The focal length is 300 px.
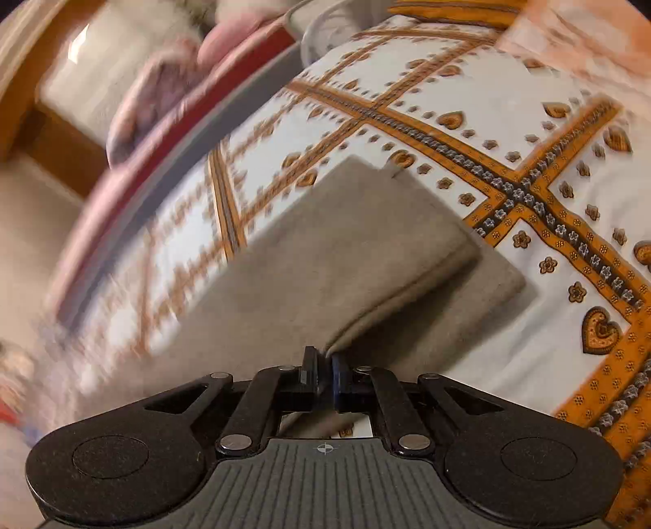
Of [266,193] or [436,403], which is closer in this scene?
[436,403]

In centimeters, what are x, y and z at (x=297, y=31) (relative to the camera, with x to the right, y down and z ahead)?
(-10.6, -93.7, 84.3)

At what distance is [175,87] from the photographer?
935mm

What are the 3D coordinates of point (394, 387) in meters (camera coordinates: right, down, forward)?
(0.019, 0.030, 0.081)

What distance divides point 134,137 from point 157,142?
199mm

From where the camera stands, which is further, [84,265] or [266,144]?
[84,265]

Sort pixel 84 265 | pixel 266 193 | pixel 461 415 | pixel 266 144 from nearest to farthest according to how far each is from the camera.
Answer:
pixel 461 415 → pixel 266 193 → pixel 266 144 → pixel 84 265

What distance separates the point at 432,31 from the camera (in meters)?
0.32

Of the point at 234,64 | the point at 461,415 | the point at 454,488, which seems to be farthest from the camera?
the point at 234,64

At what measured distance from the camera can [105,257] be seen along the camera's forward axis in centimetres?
103.3

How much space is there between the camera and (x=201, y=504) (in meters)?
0.04

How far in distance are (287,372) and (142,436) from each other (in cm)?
5.1

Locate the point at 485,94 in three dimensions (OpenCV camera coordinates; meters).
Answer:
(0.145, -0.170, 0.209)

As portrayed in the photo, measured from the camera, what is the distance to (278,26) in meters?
0.81

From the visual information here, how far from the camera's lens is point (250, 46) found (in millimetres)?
838

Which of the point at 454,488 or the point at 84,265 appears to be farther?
the point at 84,265

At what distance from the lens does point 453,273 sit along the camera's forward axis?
141 millimetres

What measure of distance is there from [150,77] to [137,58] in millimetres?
2701

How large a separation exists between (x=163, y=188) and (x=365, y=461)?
1204 millimetres

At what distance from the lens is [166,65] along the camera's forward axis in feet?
2.78

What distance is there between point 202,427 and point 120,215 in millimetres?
1309

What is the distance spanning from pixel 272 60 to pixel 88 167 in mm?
3764

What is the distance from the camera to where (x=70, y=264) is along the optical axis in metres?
1.13
